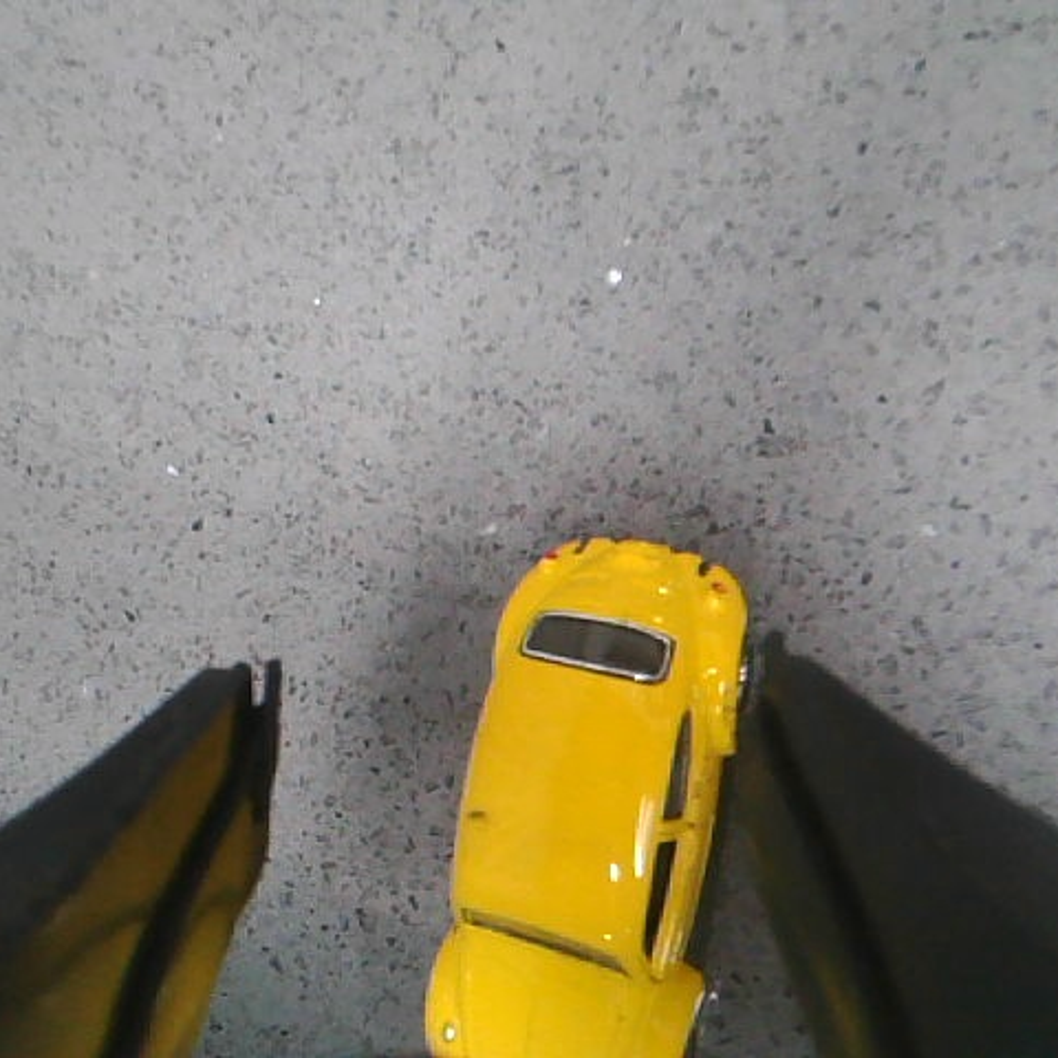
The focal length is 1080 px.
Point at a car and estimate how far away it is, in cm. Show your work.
Location: (607, 728)
Edge pixels: (464, 788), (713, 822)
Size in the image = √((713 − 464)² + (822 − 788)²) = 251 px
Real size ≈ 4.5 cm
Depth = focal length × real size ÷ size in the image = 1080 × 4.5 ÷ 251 = 19.4 cm
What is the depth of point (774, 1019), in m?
0.200
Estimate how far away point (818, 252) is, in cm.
22.0
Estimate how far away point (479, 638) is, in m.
0.234
